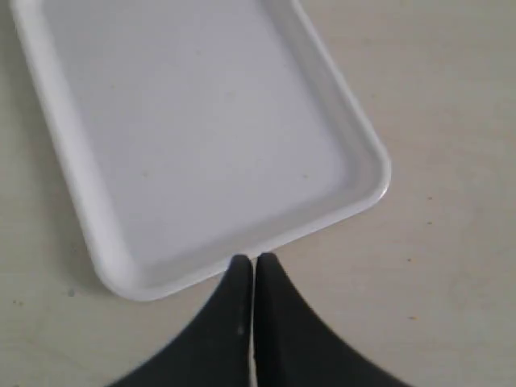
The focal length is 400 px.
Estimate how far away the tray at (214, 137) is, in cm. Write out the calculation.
Actual span ≈ 19.9 cm
Edges: (59, 158), (335, 67)
Span in pixels = √((335 − 59)² + (158 − 67)²) = 291 px
Distance = focal length × actual span / span in pixels = 400 × 19.9 / 291 = 27.4 cm
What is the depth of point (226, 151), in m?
0.272
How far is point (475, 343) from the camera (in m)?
0.240
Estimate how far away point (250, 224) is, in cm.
25.7
